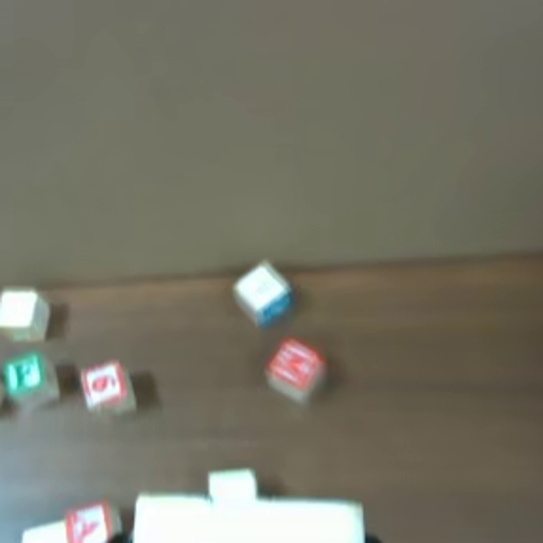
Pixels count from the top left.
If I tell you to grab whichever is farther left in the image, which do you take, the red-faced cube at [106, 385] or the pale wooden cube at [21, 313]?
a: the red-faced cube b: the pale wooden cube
b

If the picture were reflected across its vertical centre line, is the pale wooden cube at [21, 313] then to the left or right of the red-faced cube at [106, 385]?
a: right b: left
a

